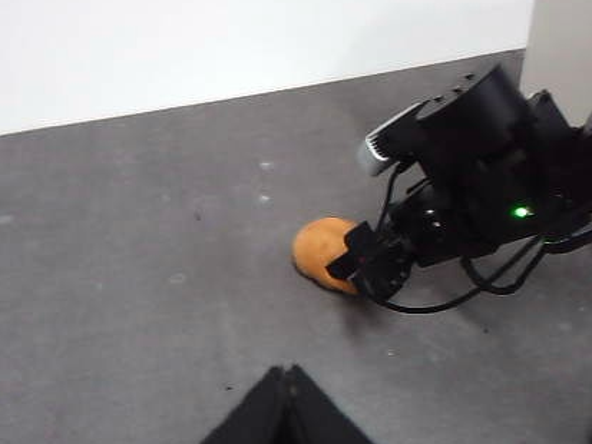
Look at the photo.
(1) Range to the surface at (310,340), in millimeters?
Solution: 542
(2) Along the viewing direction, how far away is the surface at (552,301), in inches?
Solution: 22.1
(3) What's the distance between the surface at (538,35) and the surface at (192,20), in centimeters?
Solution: 42.1
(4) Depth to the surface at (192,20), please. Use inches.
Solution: 33.7
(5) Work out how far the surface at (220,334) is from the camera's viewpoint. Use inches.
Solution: 21.8
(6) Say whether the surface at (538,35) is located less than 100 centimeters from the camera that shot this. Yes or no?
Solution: Yes
